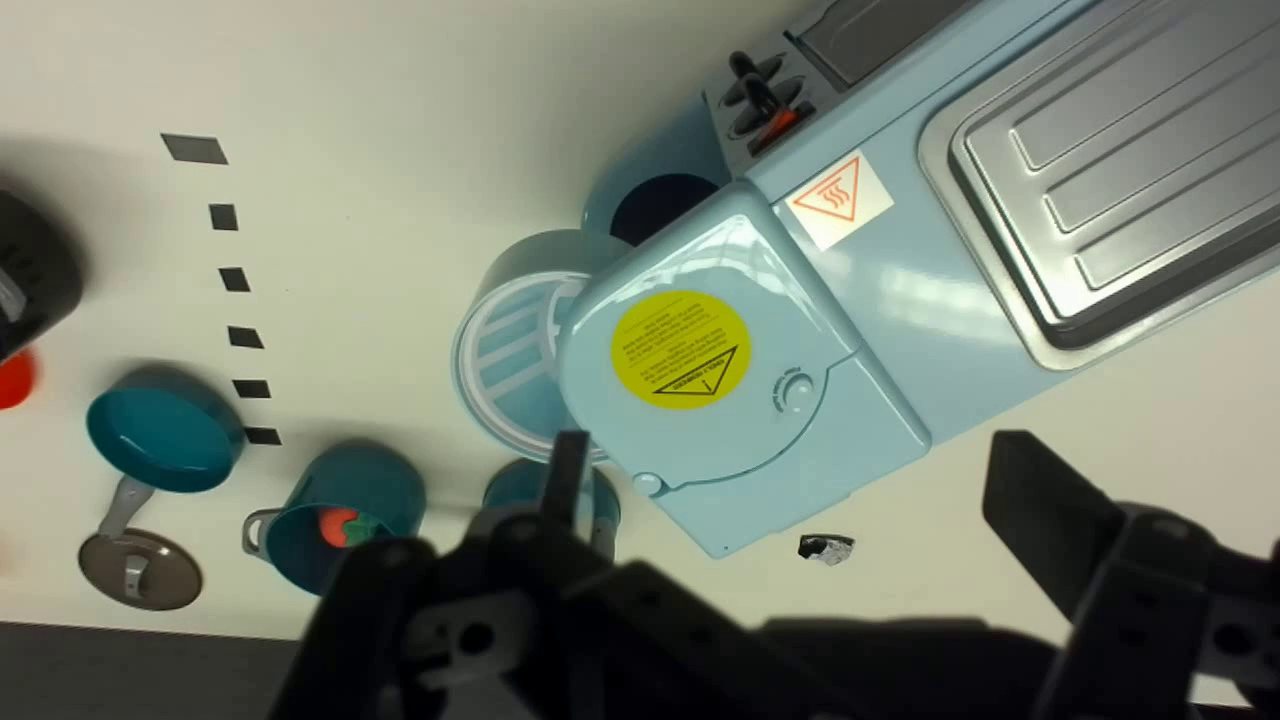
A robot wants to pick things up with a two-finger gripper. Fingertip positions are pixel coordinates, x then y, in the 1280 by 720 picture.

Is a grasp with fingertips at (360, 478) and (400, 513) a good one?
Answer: No

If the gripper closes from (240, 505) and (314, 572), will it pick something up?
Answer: No

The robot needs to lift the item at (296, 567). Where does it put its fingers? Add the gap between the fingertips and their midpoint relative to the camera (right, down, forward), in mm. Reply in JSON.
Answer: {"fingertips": [[295, 473], [357, 543]], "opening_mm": 86, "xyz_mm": [-265, 124, 616]}

